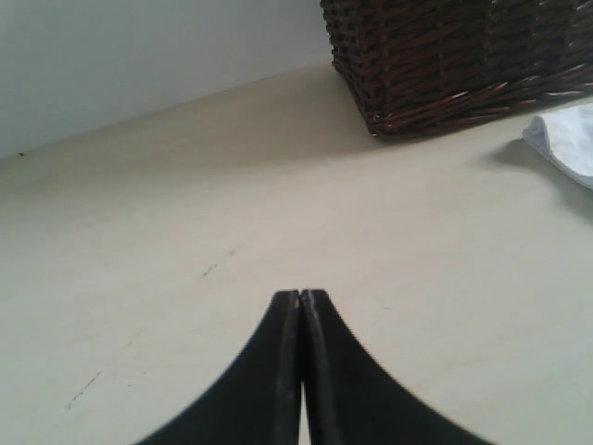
- How far back from the lens is the point at 291,20 (inches)? Round it.
- Roughly 24 inches.
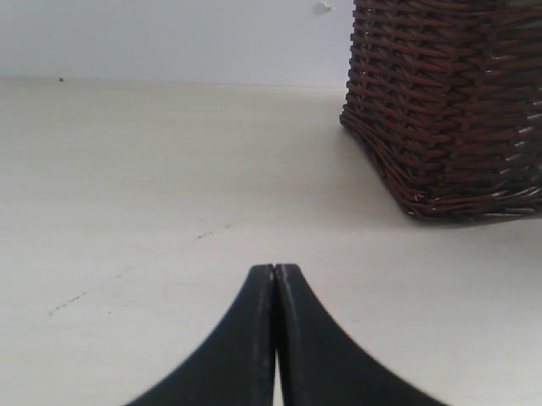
- How far back from the lens is the basket near 449,111 (inches)? Round it.
- Roughly 14 inches.
